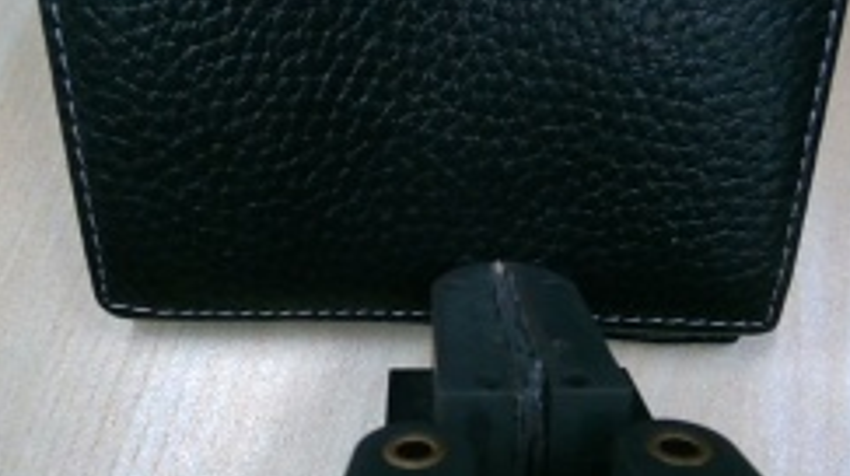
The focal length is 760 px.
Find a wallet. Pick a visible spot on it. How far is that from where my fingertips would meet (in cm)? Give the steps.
Where the fingertips would meet: pixel (502, 324), depth ~ 11.4 cm
Wallet: pixel (425, 64), depth ~ 9.3 cm
Ahead = object depth - fingertip depth = 9.3 - 11.4 = -2.1 cm
Right of the fingertips ~ -1.1 cm
Down from the fingertips ~ -3.3 cm
Straight-line distance = sqrt(ahead**2 + right**2 + down**2) = sqrt((-2.1)**2 + (-1.1)**2 + (-3.3)**2) = 4.1 cm
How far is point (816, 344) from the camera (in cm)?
11.8
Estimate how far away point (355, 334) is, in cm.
11.7
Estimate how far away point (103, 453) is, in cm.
11.1
